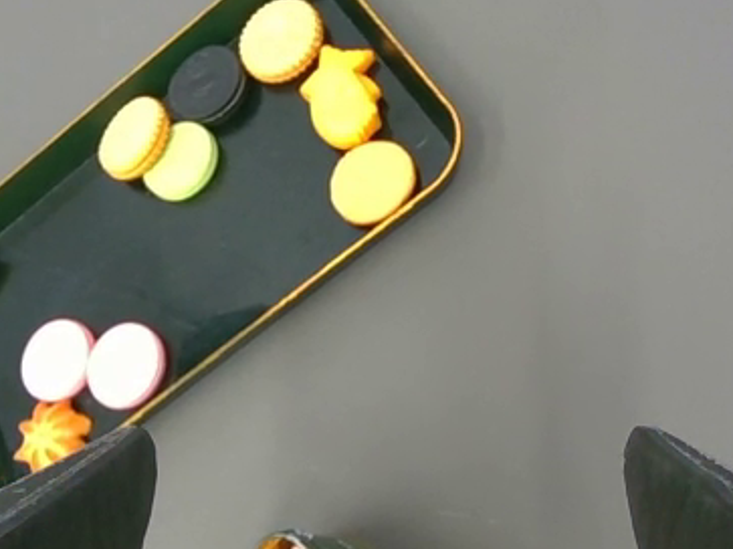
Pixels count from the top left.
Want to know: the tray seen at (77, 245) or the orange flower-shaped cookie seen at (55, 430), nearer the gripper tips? orange flower-shaped cookie
